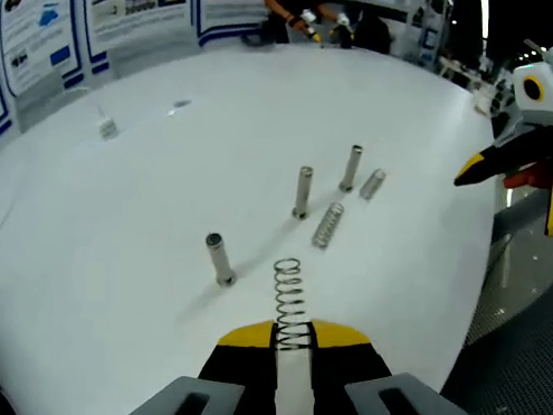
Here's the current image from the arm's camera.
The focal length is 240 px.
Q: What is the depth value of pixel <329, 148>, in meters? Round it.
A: Approx. 0.34 meters
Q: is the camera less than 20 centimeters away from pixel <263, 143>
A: No
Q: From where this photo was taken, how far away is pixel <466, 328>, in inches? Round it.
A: Approx. 6 inches
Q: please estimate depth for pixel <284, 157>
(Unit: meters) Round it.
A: Approx. 0.32 meters
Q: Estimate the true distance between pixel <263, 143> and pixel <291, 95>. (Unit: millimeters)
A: Approx. 222 millimeters
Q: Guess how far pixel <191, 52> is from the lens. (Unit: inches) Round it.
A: Approx. 35 inches
